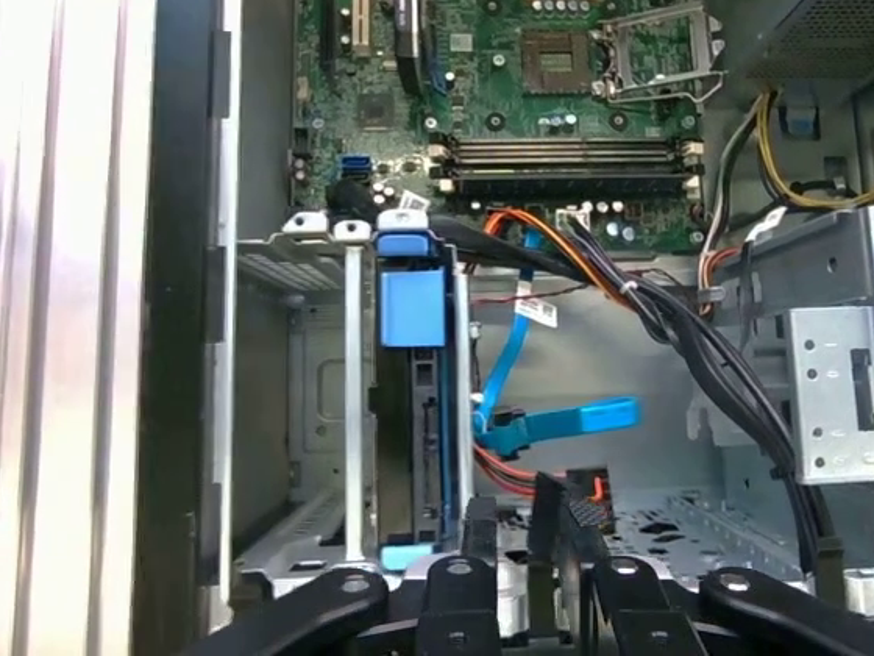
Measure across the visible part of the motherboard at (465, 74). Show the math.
Physical span ≈ 24.3 cm
Opposite edges: (297, 69), (705, 82)
Apparent span = √((705 − 297)² + (82 − 69)²) = 408 px
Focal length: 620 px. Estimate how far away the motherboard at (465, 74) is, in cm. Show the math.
Depth = focal length × physical span / apparent span = 620 × 24.3 / 408 = 36.9 cm
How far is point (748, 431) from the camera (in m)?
0.25
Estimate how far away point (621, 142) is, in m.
0.37
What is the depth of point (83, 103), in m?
0.38
